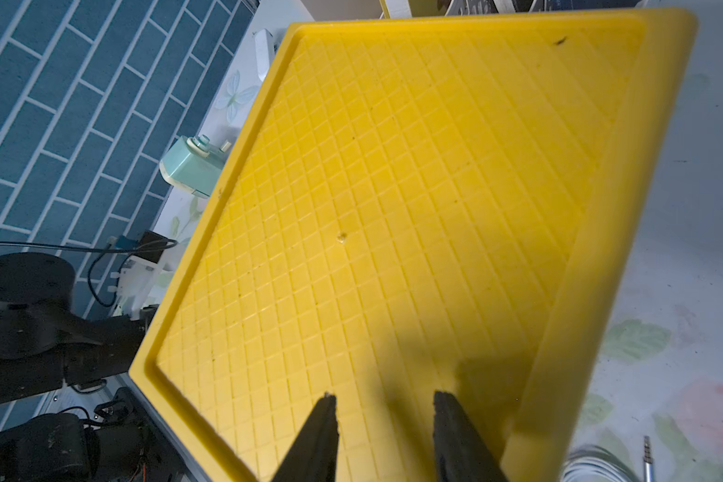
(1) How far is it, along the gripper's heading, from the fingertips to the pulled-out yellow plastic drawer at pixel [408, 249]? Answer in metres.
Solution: 0.039 m.
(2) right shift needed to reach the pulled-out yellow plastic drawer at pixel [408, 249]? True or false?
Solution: True.
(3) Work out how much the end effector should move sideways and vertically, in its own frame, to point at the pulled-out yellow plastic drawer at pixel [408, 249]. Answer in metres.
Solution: 0.011 m to the right, then 0.030 m up.
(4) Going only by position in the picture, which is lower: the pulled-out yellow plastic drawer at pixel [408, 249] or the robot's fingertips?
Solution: The robot's fingertips.
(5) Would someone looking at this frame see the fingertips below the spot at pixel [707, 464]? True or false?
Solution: False.
